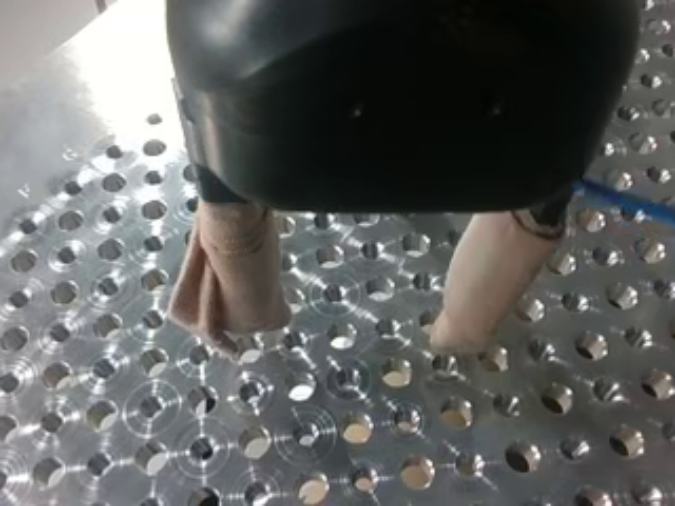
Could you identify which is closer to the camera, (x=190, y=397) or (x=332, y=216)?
(x=190, y=397)

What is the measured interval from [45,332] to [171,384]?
0.148 feet

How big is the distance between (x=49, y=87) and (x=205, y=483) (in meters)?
0.171

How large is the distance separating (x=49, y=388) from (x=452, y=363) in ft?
0.388

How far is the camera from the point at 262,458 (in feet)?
0.569

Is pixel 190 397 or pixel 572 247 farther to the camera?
pixel 572 247

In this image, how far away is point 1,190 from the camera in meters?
0.227

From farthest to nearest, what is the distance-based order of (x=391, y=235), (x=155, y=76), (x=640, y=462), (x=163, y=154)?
(x=155, y=76), (x=163, y=154), (x=391, y=235), (x=640, y=462)

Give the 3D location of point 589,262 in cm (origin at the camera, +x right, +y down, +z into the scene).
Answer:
(7.9, 0.3, 20.2)

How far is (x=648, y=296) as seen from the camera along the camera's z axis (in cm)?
19.5

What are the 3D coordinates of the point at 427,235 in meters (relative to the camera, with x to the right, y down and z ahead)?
(0.029, -0.006, 0.210)

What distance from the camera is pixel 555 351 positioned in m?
0.187

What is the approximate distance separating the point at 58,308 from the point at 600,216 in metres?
0.176

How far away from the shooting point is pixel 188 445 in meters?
0.176

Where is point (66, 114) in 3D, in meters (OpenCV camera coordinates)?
(-0.103, -0.053, 0.246)

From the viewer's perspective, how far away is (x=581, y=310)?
0.635ft

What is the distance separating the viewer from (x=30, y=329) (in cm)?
19.7

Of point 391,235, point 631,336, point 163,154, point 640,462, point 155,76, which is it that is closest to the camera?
point 640,462

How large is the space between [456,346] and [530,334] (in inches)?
0.98

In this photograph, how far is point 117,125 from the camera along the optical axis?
0.794 feet

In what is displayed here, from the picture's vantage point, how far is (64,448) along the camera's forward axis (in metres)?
0.177

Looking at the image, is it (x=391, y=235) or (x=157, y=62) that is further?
(x=157, y=62)

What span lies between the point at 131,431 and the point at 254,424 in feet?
0.113
